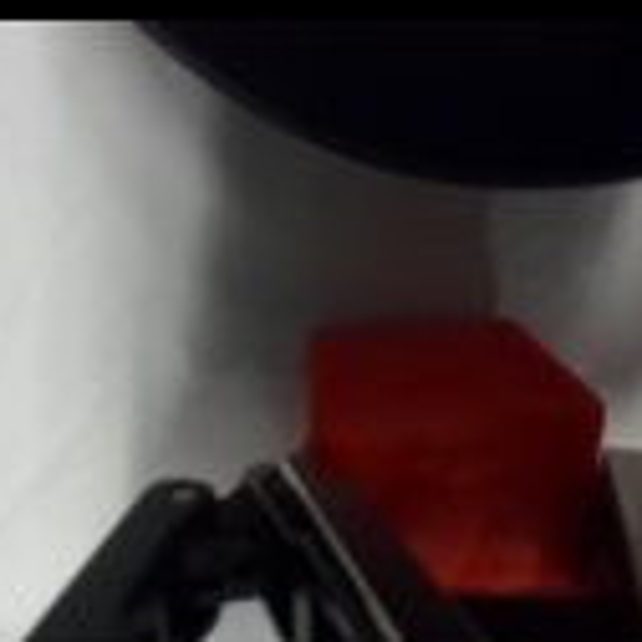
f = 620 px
how much farther is the surface at (38, 99) compared to the cube at pixel (456, 445)
Report lengths in m. Number only.
0.040

Give the depth of the surface at (456, 180) relative to the camera. Report lengths in m. Number only.
0.096

Tell me if the surface at (450, 354) is farther away than the surface at (537, 430). Answer yes or no.
yes

is the surface at (547, 471) behind the surface at (450, 252) depth-wise
Answer yes or no.
no

Checking: how far is the surface at (287, 389) from my camera right now? Report lengths in m. Number only.
0.175

